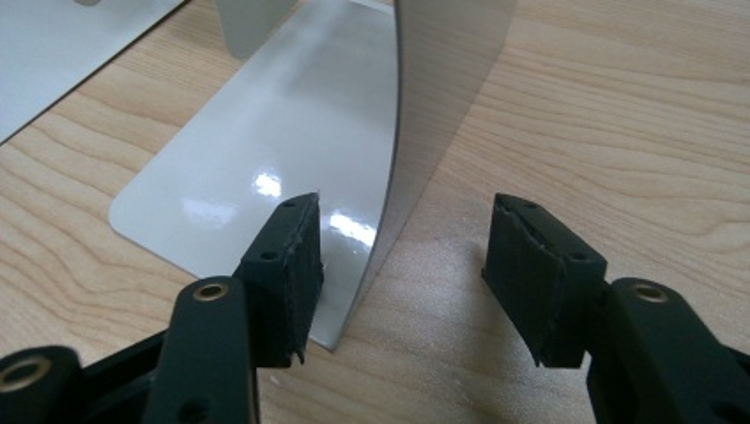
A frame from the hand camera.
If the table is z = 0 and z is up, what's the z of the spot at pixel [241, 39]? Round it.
about 0 cm
